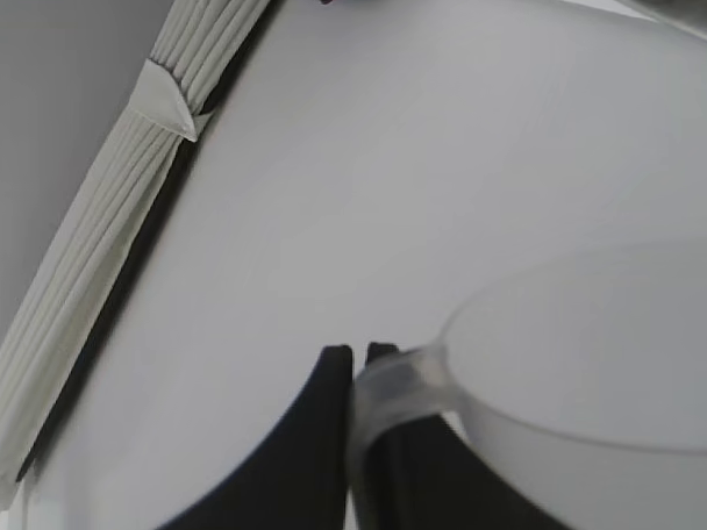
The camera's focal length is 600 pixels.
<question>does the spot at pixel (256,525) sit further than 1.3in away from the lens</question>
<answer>yes</answer>
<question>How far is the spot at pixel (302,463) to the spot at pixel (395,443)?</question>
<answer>It's about 1.4cm.</answer>
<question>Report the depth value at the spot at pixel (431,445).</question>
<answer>Approximately 8.3cm.</answer>
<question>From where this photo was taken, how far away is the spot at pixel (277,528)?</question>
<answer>6.3cm from the camera.</answer>
